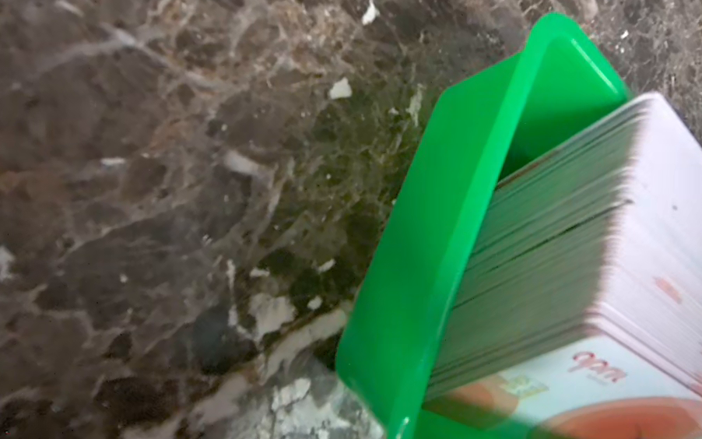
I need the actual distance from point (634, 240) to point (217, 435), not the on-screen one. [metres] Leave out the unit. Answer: 0.093
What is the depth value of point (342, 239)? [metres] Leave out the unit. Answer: 0.126
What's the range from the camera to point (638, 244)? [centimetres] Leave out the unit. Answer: 10.3
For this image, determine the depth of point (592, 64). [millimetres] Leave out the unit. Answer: 108
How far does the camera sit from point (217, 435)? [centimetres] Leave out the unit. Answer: 11.4
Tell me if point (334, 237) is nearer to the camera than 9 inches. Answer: Yes
